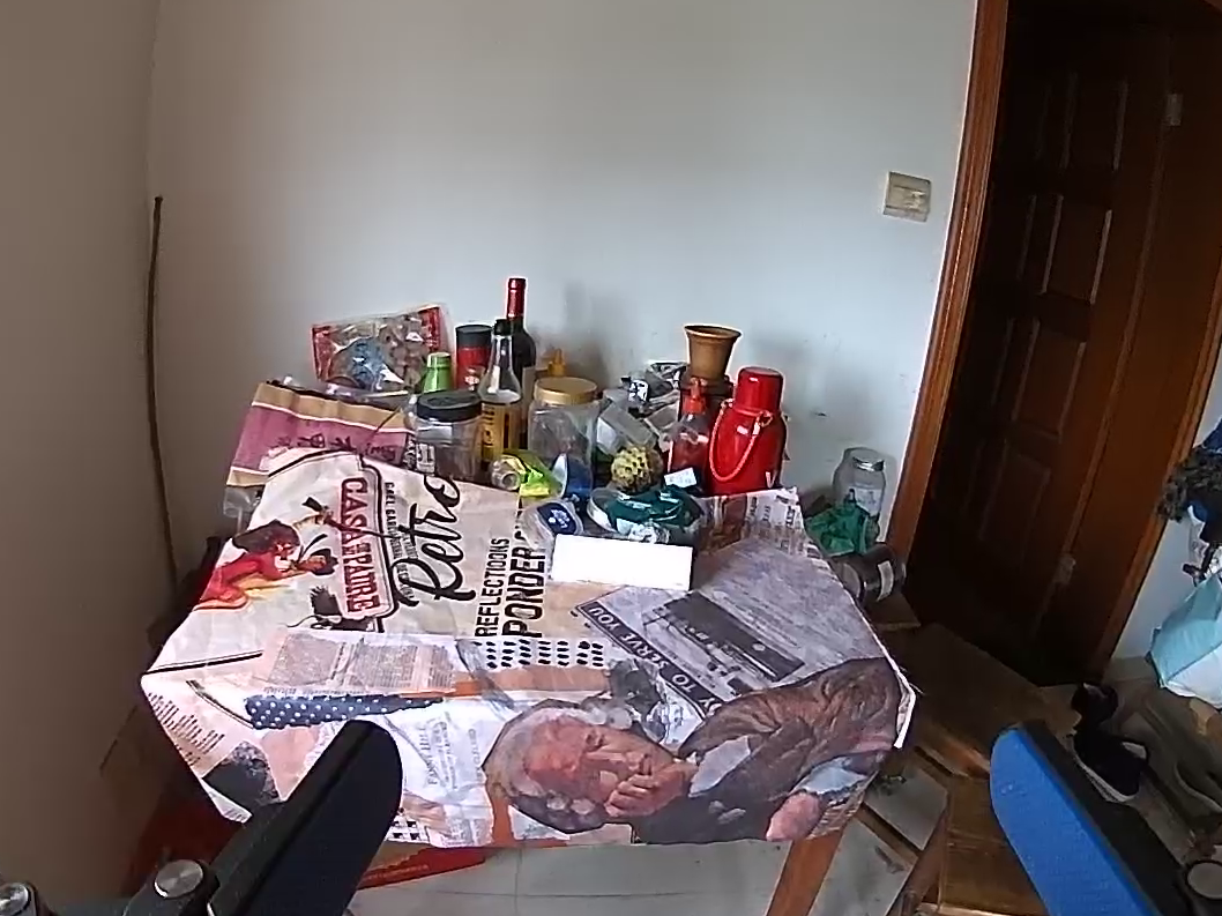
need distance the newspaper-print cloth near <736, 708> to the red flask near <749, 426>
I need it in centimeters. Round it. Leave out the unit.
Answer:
46
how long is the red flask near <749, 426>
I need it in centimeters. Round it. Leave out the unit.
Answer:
18
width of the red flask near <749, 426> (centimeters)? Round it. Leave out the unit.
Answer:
10
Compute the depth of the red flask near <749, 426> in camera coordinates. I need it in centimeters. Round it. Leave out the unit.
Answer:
99
